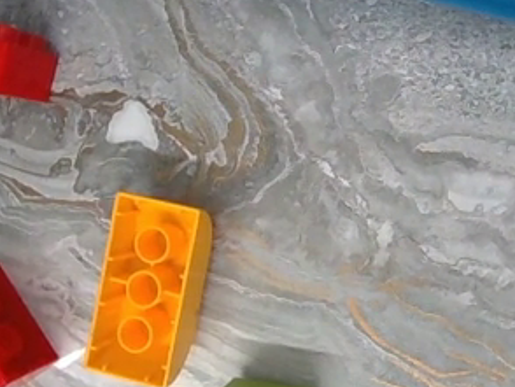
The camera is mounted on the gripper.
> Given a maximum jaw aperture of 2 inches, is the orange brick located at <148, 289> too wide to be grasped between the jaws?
No
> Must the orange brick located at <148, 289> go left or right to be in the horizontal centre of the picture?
right
